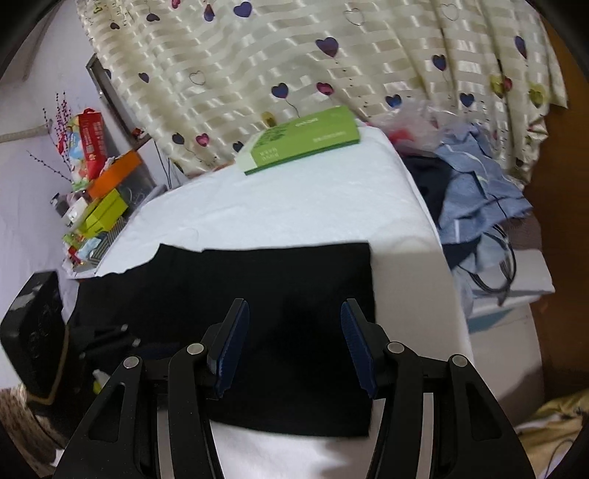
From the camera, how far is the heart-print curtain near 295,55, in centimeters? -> Estimated at 41.4 centimeters.
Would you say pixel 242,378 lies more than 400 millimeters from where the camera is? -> No.
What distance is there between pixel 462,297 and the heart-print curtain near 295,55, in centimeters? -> Close to 68.8 centimeters.
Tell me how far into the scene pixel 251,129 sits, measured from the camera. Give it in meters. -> Around 0.605 meters.
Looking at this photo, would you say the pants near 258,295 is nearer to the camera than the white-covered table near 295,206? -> Yes.
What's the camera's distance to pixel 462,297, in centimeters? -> Pixel 462,297 sits about 38.4 centimeters away.
